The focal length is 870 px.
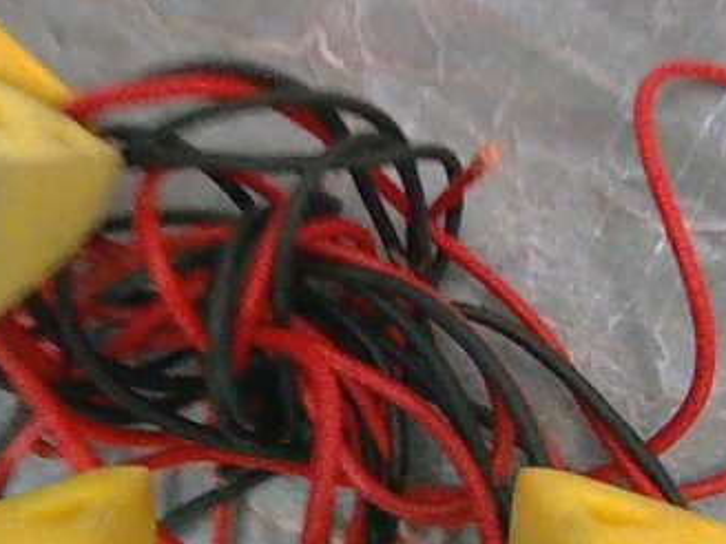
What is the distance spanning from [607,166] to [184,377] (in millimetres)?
95

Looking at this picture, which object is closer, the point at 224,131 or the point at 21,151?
the point at 21,151

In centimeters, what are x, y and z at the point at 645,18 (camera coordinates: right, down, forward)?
(6.1, -5.5, 18.5)

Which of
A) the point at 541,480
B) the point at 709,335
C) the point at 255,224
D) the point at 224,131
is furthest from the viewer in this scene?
the point at 224,131

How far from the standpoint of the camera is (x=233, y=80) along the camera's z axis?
0.441 ft

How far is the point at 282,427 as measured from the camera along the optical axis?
147 mm

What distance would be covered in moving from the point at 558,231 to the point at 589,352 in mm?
25

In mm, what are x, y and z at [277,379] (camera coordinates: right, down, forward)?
(-14, 17, 141)

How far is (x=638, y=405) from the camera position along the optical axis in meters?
0.170

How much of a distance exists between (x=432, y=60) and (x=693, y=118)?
5.6cm

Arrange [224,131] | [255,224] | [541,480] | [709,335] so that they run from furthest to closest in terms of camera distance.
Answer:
[224,131] → [709,335] → [255,224] → [541,480]

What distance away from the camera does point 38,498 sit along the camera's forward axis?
0.271ft

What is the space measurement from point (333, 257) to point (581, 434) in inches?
2.54

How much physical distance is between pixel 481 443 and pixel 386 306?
26mm

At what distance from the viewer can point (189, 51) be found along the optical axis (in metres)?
0.197

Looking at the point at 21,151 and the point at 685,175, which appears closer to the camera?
the point at 21,151

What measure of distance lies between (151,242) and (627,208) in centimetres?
9.8

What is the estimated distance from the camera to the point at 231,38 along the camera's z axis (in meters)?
0.196

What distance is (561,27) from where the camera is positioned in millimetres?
187

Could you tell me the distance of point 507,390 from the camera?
142 mm

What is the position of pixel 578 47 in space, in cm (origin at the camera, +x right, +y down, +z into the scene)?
(4.7, -4.9, 18.6)

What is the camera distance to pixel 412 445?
0.566ft

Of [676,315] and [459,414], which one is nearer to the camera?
[459,414]
